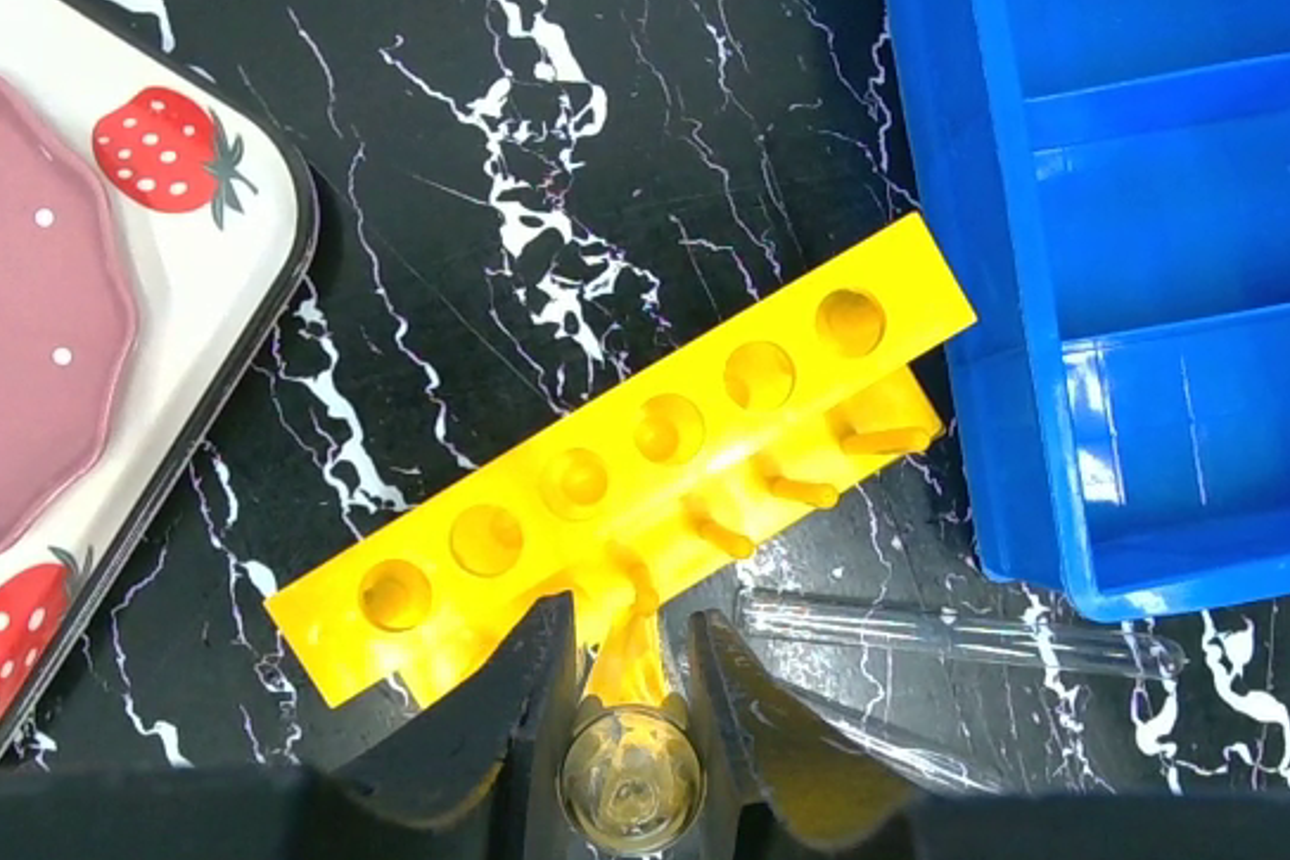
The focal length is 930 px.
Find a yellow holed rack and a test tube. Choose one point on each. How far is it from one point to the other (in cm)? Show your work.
Yellow holed rack: pixel (627, 503), depth ≈ 27.6 cm
Test tube: pixel (769, 612), depth ≈ 37.0 cm
Difference across the image ≈ 7.0 cm
Depth difference = 37.0 − 27.6 = 9.4 cm
Straight-line distance = √(difference across the image² + depth difference²) = √(7.0² + 9.4²) = 11.7 cm
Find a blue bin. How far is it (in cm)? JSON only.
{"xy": [1158, 112], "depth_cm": 34.2}
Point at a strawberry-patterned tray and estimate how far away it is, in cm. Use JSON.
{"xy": [105, 230], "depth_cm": 33.1}
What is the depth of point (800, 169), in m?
0.37
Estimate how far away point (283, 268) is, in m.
0.34
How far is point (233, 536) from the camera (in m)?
0.36
